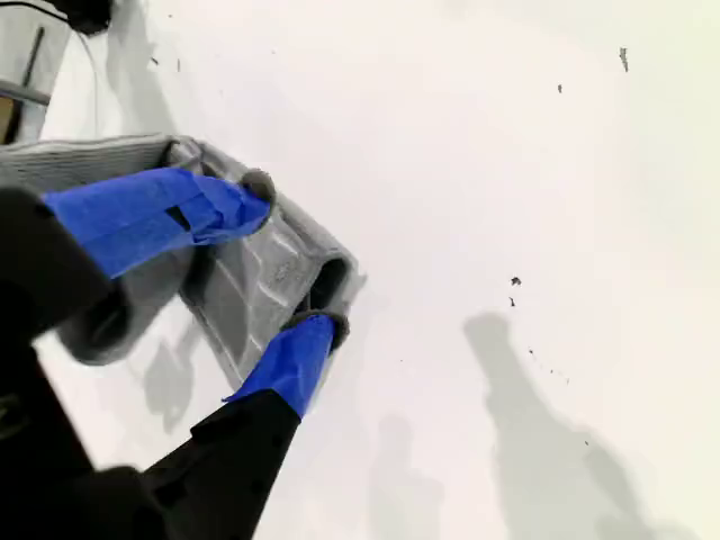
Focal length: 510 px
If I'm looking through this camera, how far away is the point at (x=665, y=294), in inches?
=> 6.5 in
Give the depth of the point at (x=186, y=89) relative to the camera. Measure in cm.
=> 37.7 cm
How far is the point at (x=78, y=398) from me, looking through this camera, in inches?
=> 18.1 in
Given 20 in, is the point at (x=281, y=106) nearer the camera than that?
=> yep
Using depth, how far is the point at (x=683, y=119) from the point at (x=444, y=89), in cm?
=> 9.7 cm
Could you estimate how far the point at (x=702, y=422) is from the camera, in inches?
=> 6.1 in
